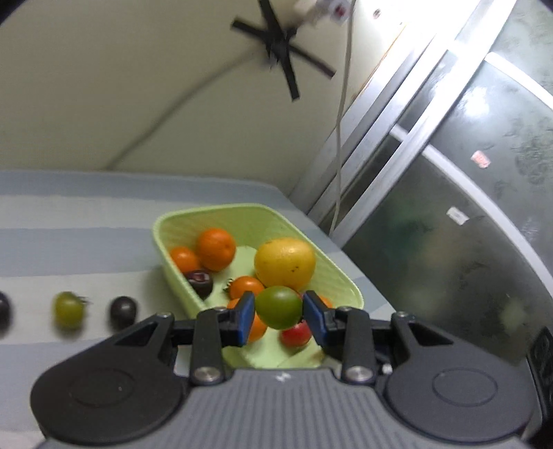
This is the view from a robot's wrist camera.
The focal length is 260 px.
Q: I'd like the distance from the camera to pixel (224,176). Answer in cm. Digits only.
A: 47.9
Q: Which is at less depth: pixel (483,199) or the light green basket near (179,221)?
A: light green basket near (179,221)
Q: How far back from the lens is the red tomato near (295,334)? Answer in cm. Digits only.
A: 21.2
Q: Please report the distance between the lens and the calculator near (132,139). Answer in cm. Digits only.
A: Not in view.
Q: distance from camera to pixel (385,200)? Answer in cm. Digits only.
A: 49.6
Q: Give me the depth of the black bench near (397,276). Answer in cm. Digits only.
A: No black bench in this image.
